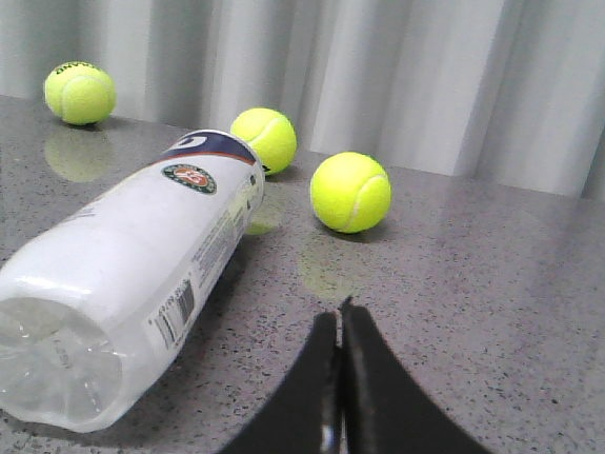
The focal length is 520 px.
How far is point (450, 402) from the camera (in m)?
0.263
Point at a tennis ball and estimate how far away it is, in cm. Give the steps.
Position in the image: (80, 95)
Edge pixels: (79, 61), (79, 124)
Span in the image = 124 - 61 = 63 px
Actual span ≈ 6.6 cm
Distance = focal length × actual span / span in the image = 520 × 6.6 / 63 = 54.5 cm
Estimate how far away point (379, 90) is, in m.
0.654
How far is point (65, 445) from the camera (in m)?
0.199
